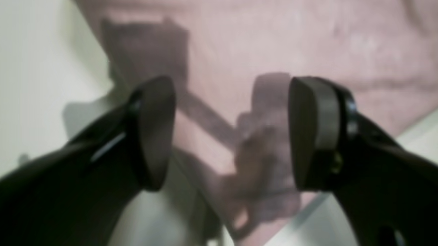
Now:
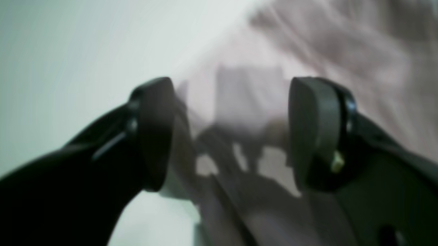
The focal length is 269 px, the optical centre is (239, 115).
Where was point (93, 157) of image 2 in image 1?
on the gripper
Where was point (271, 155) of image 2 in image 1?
hidden
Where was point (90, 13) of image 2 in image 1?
out of view
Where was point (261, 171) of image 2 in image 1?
hidden
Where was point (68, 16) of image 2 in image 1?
out of view
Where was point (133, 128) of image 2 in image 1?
on the gripper
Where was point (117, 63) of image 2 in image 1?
out of view
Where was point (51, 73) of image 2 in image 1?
out of view
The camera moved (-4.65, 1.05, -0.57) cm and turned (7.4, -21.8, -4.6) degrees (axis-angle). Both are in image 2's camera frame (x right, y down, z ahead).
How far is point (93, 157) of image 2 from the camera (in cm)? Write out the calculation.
Same point in image 1: it moves with the camera, so can't triangulate
Depth by eye ≈ 6.9 cm
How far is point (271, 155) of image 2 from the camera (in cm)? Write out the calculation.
Same point in image 1: hidden, so can't triangulate
Depth by eye ≈ 18.4 cm
